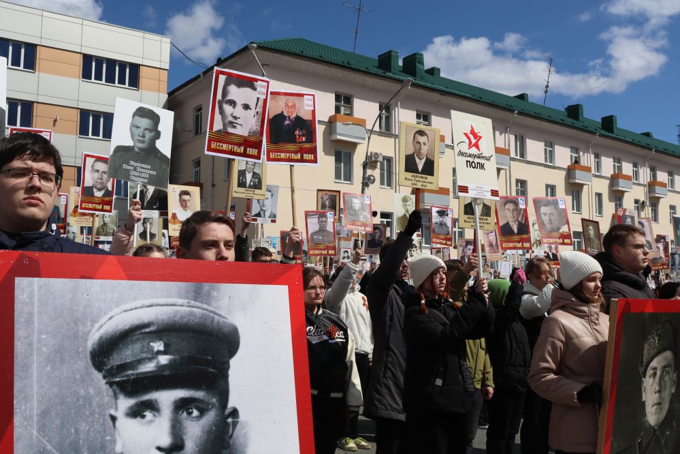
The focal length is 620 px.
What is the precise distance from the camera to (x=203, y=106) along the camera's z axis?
33791 millimetres

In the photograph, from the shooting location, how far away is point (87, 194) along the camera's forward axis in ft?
41.5

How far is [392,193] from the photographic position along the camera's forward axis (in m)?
32.5

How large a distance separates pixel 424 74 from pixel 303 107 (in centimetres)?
3105

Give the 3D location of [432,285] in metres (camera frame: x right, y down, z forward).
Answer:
(0.65, 0.41, 4.29)

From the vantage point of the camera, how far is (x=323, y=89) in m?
31.1

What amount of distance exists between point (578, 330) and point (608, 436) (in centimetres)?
59

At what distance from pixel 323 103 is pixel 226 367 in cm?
2950

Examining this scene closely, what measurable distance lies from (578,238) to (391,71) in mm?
17228

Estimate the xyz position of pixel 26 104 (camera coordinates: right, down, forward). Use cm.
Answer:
(-1568, -612, 3125)

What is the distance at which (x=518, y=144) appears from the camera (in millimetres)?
39613

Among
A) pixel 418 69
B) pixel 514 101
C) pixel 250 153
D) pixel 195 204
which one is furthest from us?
pixel 514 101

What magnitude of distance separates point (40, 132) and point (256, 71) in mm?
20197

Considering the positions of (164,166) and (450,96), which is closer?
(164,166)

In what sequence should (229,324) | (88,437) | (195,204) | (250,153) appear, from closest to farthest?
(88,437) < (229,324) < (250,153) < (195,204)

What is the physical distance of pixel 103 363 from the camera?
1.86 m

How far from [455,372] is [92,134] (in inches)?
1261

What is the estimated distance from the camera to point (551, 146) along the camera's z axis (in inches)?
1634

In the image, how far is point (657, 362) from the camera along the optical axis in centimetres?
354

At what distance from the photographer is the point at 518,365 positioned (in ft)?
19.2

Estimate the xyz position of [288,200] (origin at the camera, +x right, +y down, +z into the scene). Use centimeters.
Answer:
(-245, -127, 2927)

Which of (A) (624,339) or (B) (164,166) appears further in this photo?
(B) (164,166)

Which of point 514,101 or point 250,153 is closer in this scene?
point 250,153
